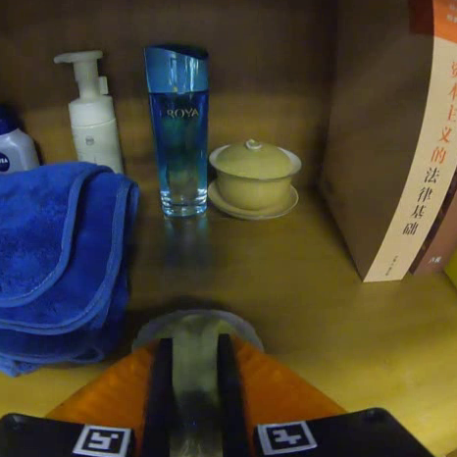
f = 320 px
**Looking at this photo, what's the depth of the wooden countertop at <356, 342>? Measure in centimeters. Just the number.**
19.2

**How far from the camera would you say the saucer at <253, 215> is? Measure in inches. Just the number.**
12.4

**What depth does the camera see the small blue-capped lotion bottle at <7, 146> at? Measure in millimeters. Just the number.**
308

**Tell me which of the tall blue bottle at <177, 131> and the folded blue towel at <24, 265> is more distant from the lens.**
tall blue bottle

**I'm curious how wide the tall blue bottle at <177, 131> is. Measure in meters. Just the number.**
0.049

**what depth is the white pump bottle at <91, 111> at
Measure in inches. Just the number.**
11.6

